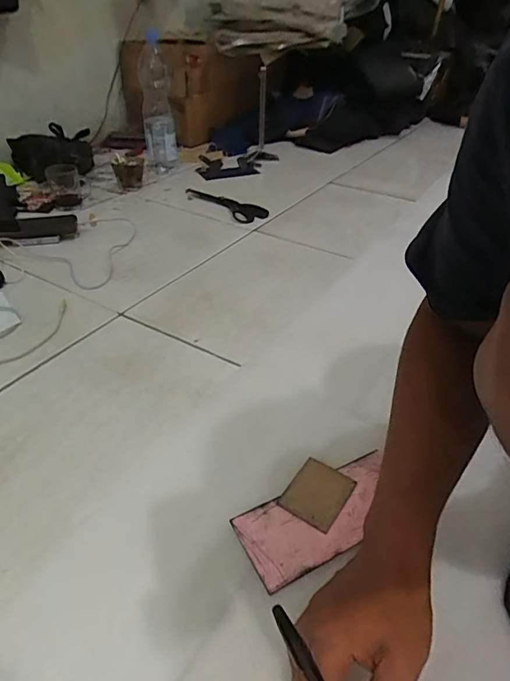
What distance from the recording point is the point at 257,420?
534mm

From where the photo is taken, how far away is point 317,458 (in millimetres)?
497

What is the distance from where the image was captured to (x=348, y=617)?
0.290 metres

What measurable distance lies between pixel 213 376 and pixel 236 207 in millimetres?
578

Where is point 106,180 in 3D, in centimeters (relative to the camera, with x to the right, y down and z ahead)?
(-38.6, -41.4, 116.7)

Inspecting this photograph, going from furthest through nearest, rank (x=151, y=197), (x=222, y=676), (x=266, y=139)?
(x=266, y=139), (x=151, y=197), (x=222, y=676)

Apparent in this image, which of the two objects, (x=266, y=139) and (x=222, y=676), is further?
(x=266, y=139)

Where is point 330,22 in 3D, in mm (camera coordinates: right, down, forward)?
(253, -1059, 1500)

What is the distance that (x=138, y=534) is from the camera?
1.394 feet

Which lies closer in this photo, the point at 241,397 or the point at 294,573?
the point at 294,573

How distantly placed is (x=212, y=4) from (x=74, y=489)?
2.065m

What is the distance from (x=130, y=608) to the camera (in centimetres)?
37.6

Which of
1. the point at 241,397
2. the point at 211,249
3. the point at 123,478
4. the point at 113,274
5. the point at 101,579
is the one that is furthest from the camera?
the point at 211,249

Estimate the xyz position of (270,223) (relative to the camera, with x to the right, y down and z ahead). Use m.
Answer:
(0.035, -0.267, 1.030)

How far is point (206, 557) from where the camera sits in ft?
1.343

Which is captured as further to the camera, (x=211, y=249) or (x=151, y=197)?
(x=151, y=197)

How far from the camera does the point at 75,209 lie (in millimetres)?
995

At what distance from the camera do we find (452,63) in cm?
187.3

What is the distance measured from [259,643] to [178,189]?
1030 mm

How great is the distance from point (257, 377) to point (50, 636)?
34.8 centimetres

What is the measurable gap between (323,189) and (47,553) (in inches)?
41.80

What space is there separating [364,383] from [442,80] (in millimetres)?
1802

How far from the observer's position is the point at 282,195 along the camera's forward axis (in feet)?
4.563
